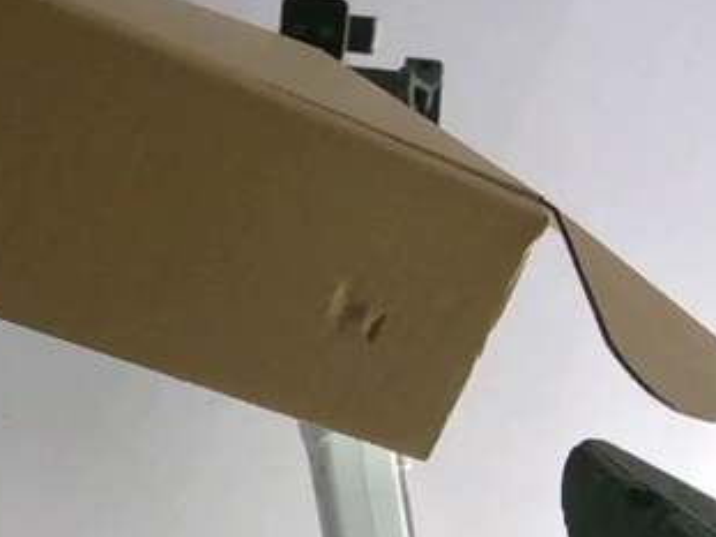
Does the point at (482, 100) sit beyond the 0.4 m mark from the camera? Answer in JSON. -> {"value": true}
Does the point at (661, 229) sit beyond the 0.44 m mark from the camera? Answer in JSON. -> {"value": true}
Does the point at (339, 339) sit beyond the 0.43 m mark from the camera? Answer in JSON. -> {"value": false}
